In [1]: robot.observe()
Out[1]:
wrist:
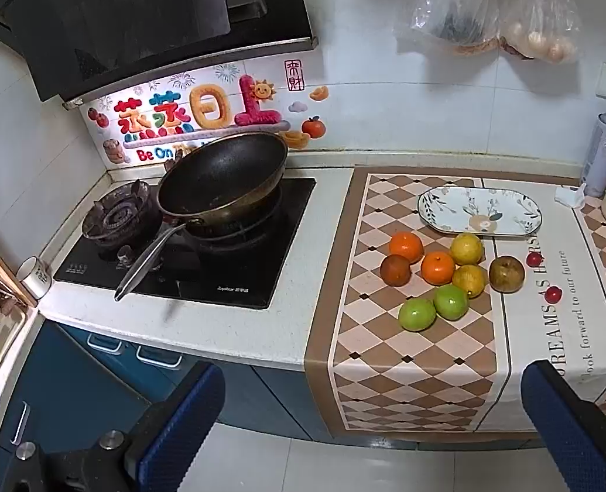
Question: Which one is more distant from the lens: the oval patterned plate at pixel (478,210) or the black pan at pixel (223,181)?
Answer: The black pan

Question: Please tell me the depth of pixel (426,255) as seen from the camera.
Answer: Roughly 612 mm

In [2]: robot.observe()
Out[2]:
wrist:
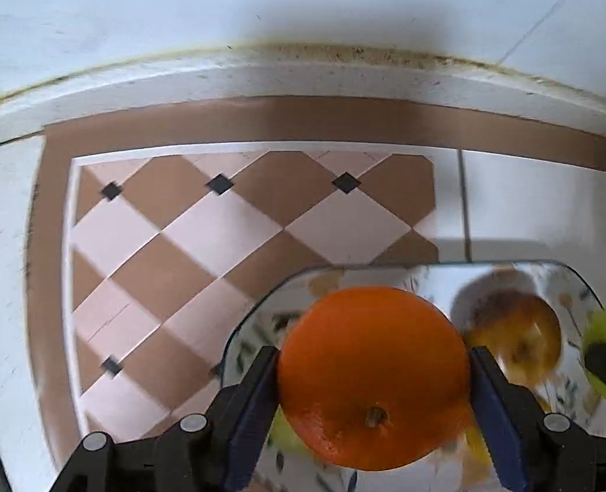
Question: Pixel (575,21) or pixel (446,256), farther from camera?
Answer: Pixel (446,256)

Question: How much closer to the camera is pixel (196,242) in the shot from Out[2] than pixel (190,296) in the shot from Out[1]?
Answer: 481 mm

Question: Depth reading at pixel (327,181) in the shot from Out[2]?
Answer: Roughly 230 mm

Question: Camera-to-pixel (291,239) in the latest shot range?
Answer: Roughly 226 mm

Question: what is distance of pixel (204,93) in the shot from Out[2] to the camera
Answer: Roughly 224 mm

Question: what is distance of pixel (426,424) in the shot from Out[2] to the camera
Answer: Roughly 86 mm

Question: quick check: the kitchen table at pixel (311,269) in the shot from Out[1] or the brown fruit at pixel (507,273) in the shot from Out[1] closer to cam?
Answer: The brown fruit

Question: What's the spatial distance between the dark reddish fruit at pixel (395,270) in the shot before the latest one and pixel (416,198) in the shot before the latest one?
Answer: Roughly 258 mm

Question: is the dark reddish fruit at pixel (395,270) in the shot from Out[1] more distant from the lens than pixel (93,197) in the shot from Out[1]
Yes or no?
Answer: No

